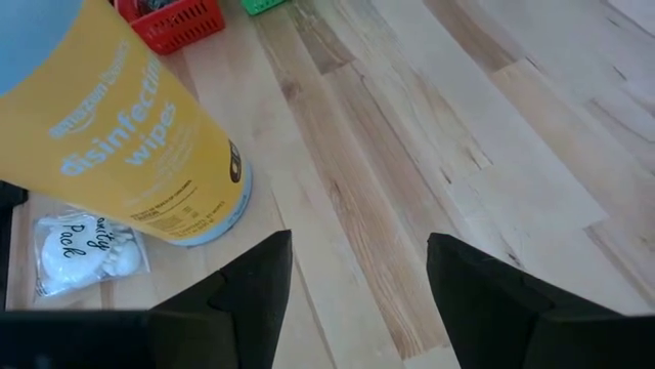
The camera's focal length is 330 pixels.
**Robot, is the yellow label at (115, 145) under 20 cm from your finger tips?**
yes

